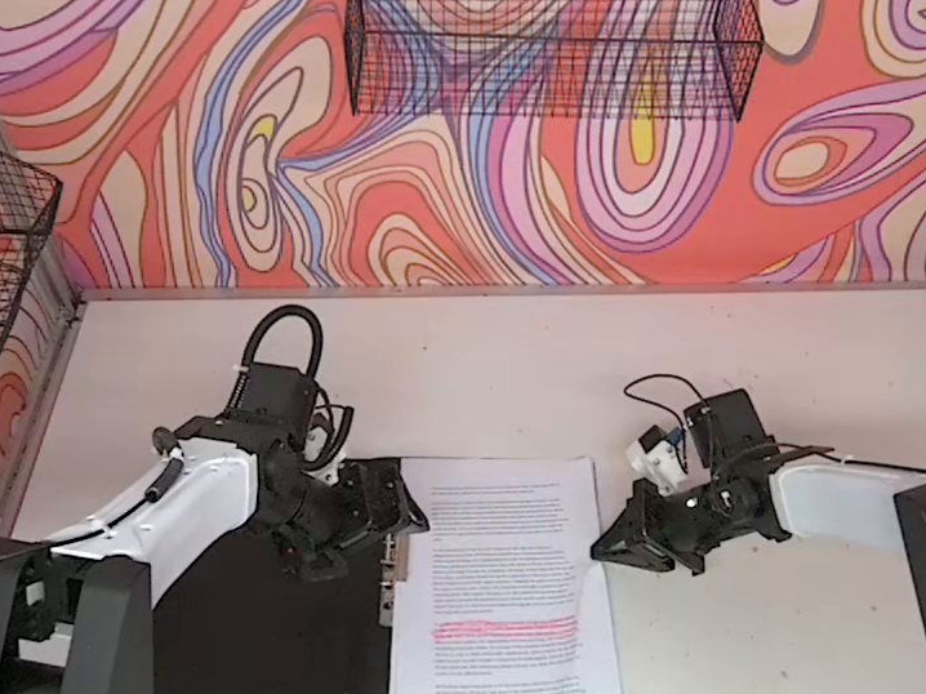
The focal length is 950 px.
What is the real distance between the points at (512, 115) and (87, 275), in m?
0.601
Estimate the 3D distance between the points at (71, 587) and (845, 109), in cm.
95.4
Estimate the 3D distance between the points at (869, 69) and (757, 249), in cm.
26.0
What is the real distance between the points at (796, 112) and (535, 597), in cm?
63.1
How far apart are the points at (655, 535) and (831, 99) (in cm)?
55.5
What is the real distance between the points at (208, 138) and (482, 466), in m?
0.498
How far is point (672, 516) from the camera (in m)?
0.890
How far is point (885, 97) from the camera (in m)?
1.073
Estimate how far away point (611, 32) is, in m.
1.030
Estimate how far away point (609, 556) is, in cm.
94.9
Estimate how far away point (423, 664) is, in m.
0.903
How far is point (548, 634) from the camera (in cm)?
92.6
